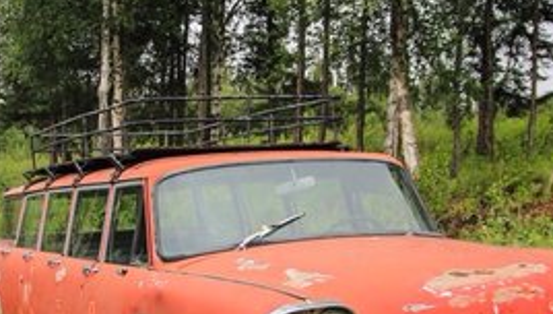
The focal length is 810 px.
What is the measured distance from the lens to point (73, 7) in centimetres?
2332

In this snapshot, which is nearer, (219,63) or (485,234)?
(485,234)

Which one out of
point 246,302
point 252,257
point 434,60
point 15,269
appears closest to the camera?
point 246,302

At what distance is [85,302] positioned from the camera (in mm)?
4868

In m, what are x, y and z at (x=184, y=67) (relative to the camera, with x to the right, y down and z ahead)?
(-3.35, -3.22, 29.54)

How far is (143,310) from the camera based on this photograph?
397 centimetres

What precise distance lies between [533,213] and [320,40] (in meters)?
13.1

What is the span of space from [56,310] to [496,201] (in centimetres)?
977

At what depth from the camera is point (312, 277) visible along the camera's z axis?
3416mm

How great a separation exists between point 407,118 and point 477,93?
5561 mm

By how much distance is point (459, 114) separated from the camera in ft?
68.7

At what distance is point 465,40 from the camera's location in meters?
23.9

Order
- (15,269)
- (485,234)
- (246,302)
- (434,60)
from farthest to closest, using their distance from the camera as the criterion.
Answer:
(434,60) → (485,234) → (15,269) → (246,302)

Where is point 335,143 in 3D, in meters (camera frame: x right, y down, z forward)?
(0.38, -0.08, 5.42)

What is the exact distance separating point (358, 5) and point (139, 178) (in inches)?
644

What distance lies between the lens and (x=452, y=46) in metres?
21.9

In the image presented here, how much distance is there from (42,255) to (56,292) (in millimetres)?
778

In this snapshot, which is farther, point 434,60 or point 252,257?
point 434,60

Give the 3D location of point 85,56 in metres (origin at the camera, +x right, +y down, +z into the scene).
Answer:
(-6.98, -3.63, 29.52)

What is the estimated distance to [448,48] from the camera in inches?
857

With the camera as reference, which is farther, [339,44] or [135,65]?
[135,65]

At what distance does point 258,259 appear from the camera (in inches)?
153

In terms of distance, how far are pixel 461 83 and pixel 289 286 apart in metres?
18.9
